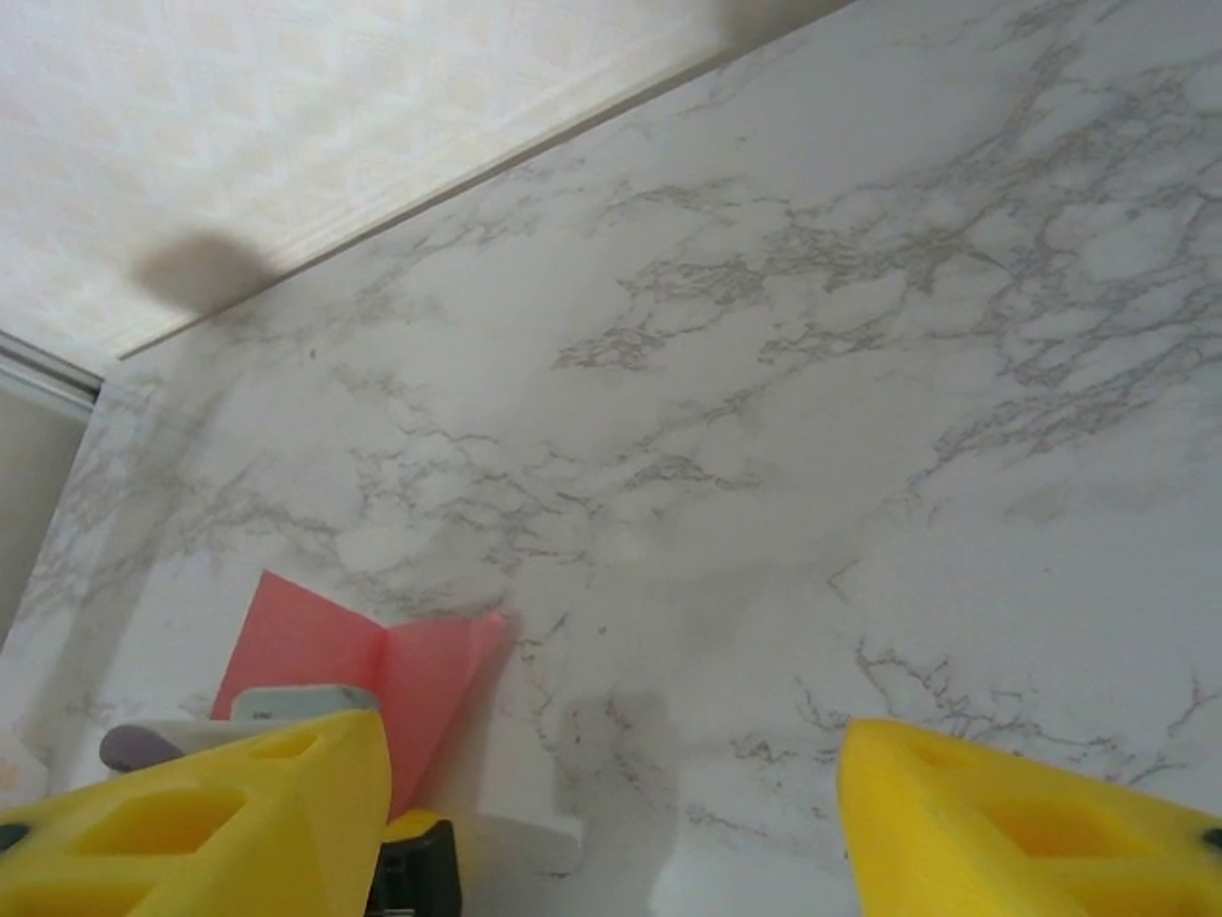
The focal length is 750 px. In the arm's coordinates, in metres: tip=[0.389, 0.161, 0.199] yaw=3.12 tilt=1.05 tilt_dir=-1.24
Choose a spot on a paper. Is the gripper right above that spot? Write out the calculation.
Paper: at (382, 679)
Where the gripper would land: (929, 834)
Error right in the picture ≈ -0.245 m
Error up in the picture ≈ 0.077 m
Picture right, in the arm's axes = (cos(yaw), sin(yaw)) = (cos(3.12), sin(3.12)) = (-1.000, 0.022)
Picture up, in the arm's axes = (-sin(yaw), cos(yaw)) = (-0.022, -1.000)
Move = error right × picture right + error up × picture up = -0.245 × (-1.000, 0.022) + 0.077 × (-0.022, -1.000) = (0.243, -0.082) m
Target = tip + move = (0.389, 0.161) + (0.243, -0.082) = (0.632, 0.079) m
Distance to move = √(0.243² + (-0.082)²) = 0.256 m
Lined up (within 0.02 m)? 0.256 ≥ 0.02, so no
